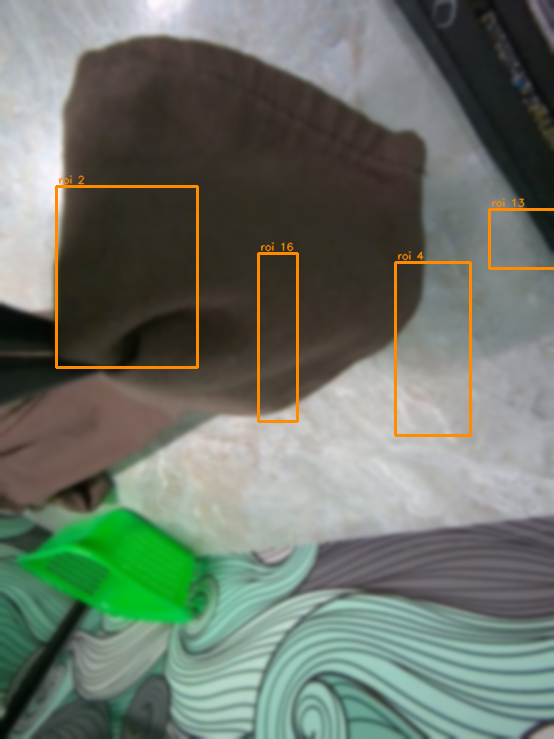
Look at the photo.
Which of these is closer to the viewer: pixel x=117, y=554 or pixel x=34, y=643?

pixel x=117, y=554

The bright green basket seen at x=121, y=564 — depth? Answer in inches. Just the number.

21.7

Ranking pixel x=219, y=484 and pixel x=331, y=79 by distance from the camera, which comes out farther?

pixel x=219, y=484

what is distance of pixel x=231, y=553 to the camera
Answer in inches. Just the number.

24.4

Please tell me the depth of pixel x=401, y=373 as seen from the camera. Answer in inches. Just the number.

10.8

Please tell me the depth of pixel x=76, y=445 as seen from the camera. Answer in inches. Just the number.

17.5

